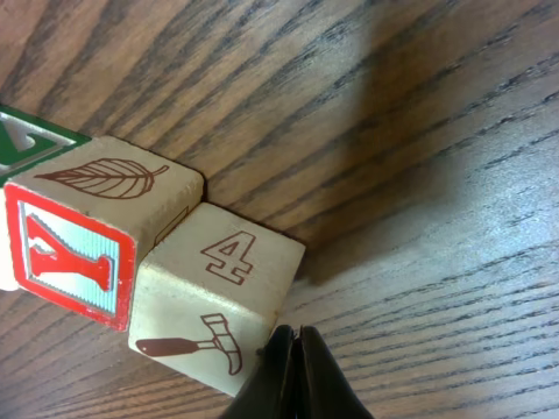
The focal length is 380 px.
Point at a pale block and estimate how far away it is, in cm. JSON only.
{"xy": [99, 203], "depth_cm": 7.5}
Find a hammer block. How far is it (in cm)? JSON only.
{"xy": [216, 277], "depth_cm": 8.0}
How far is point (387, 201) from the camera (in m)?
0.092
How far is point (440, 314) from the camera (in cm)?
10.4
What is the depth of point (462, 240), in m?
0.093
